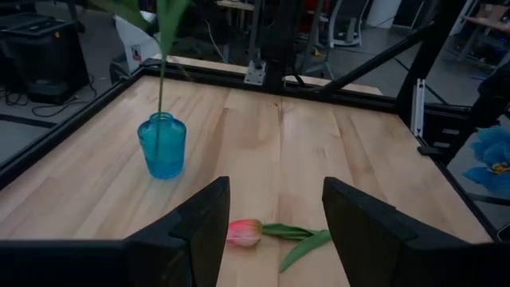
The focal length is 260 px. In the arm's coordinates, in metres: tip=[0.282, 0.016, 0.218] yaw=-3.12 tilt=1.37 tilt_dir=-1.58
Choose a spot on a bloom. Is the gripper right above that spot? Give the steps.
Bloom: pixel (245, 229)
Going straight down, the gripper lands: below the image
Offset right in the image ≈ 0.001 m
Offset up in the image ≈ 0.145 m
Image right, in the arm's axes = (cos(yaw), sin(yaw)) = (cos(-3.12), sin(-3.12)) = (-1.000, -0.022)
Image up, in the arm's axes = (-sin(yaw), cos(yaw)) = (0.022, -1.000)
Move = offset right · image right + offset up · image up = 0.001 · (-1.000, -0.022) + 0.145 · (0.022, -1.000) = (0.002, -0.145) m
Target = tip + move = (0.282, 0.016) + (0.002, -0.145) = (0.284, -0.129) m
Distance to move = √(0.002² + (-0.145)²) = 0.145 m
Lined up (within 0.02 m)? 0.145 ≥ 0.02, so no
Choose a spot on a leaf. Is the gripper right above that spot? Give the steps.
Leaf: pixel (321, 238)
Going straight down, the gripper lands: below the image
Offset right in the image ≈ 0.108 m
Offset up in the image ≈ 0.153 m
Image right, in the arm's axes = (cos(yaw), sin(yaw)) = (cos(-3.12), sin(-3.12)) = (-1.000, -0.022)
Image up, in the arm's axes = (-sin(yaw), cos(yaw)) = (0.022, -1.000)
Move = offset right · image right + offset up · image up = 0.108 · (-1.000, -0.022) + 0.153 · (0.022, -1.000) = (-0.105, -0.155) m
Target = tip + move = (0.282, 0.016) + (-0.105, -0.155) = (0.177, -0.139) m
Distance to move = √((-0.105)² + (-0.155)²) = 0.187 m
Lined up (within 0.02 m)? 0.187 ≥ 0.02, so no
